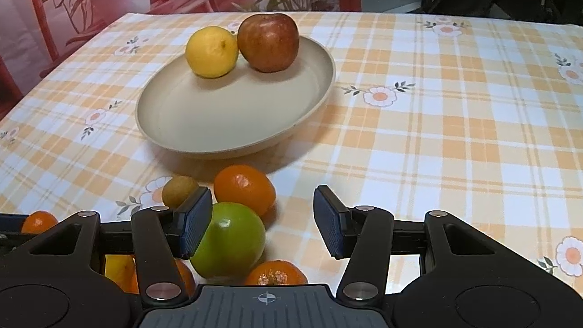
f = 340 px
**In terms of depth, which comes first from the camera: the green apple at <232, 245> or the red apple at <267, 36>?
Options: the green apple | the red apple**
the green apple

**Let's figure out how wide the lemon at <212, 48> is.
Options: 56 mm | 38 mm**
56 mm

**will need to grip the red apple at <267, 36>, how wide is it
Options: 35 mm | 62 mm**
62 mm

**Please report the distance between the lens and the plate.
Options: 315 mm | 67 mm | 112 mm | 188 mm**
315 mm

